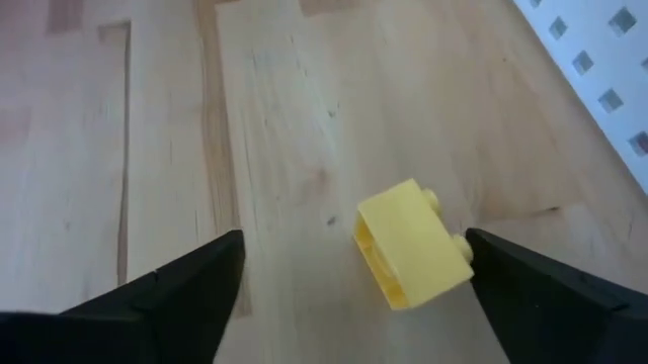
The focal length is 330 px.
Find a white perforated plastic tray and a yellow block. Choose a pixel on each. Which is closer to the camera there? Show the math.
White perforated plastic tray: pixel (590, 30), depth ≈ 12.8 cm
Yellow block: pixel (419, 258), depth ≈ 8.7 cm
Compare the depths: 8.7 < 12.8
Closer to the camera: yellow block
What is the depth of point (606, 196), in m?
0.126
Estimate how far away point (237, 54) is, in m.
0.157
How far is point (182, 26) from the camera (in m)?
0.165
